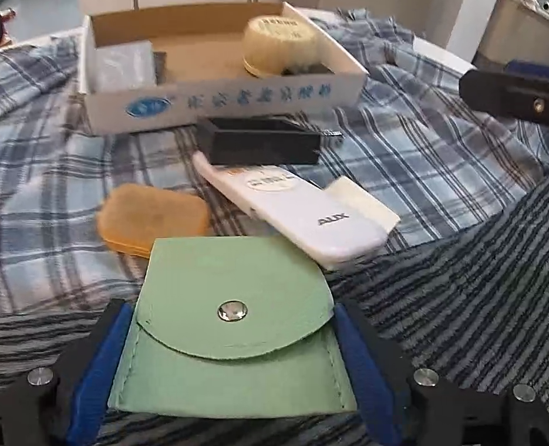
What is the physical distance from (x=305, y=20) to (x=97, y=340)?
0.387 meters

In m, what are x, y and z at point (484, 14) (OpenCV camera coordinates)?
(1.103, -1.024, 1.373)

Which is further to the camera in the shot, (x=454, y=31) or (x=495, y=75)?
(x=454, y=31)

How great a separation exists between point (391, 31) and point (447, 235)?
1.111ft

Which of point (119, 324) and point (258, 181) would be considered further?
point (258, 181)

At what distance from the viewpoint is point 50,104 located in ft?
0.899

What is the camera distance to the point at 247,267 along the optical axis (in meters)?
0.136

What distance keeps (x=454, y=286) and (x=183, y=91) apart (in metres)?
0.223

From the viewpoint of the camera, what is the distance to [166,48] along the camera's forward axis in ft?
1.137

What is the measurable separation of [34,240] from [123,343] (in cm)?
13.1

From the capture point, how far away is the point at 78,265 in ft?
0.577

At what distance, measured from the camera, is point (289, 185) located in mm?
182

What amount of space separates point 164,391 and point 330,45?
0.346m

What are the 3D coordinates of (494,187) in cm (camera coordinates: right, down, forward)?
(21.3, -3.2, 30.0)

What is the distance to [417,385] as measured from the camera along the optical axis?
7.3 centimetres

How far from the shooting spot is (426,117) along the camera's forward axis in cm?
34.1

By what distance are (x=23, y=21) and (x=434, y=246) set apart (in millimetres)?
3230

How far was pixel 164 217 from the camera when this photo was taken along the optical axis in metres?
0.194

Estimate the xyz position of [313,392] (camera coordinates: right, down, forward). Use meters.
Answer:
(0.012, 0.048, 0.095)

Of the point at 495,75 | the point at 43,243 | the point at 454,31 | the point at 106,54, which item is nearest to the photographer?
the point at 495,75

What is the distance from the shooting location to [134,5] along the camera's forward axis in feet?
4.348

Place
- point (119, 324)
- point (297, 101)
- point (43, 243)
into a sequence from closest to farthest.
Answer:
point (119, 324)
point (43, 243)
point (297, 101)

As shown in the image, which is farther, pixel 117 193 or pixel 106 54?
pixel 106 54
